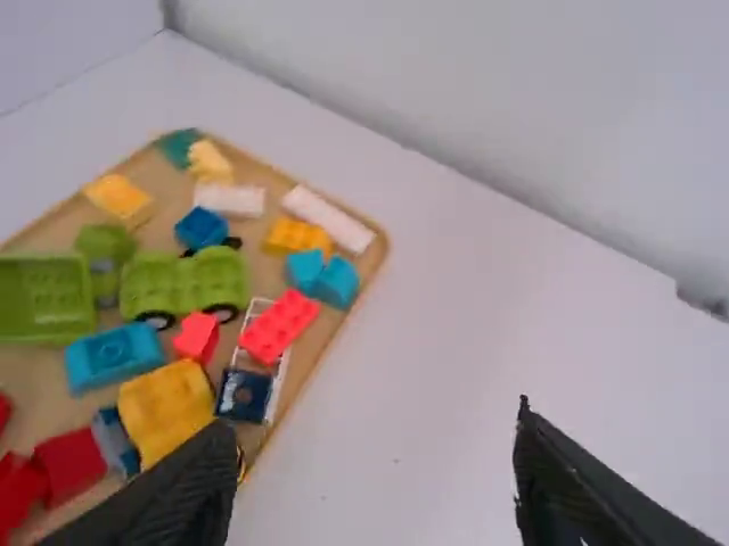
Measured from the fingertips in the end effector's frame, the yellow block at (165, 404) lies 14 centimeters left, 14 centimeters down and 16 centimeters forward.
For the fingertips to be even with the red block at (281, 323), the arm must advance 23 centimeters.
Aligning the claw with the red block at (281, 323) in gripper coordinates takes 7 centimeters left and 11 centimeters down.
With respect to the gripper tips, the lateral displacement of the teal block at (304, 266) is 6 centimeters left.
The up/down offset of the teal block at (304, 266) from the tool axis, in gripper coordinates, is 9 centimeters down.
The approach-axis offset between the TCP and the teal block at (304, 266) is 27 centimeters.
